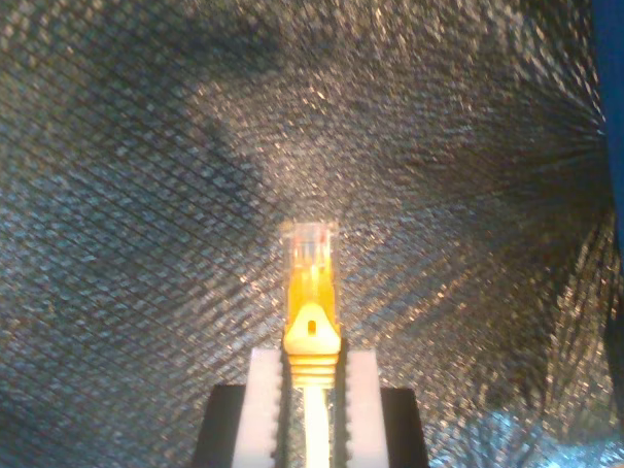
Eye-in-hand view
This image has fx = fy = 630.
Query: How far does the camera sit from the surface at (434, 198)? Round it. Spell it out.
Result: forty-four centimetres
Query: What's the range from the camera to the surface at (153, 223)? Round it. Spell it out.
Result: forty-two centimetres
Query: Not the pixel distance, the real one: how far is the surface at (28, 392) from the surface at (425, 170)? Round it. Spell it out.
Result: thirty centimetres
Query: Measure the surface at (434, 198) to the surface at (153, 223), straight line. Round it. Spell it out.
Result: nineteen centimetres
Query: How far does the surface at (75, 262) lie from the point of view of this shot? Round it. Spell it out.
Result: forty-two centimetres
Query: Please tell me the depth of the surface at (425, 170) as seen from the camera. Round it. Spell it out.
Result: forty-four centimetres
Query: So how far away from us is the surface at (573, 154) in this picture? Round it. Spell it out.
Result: forty-five centimetres
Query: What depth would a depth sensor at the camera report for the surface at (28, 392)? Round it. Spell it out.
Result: forty-two centimetres
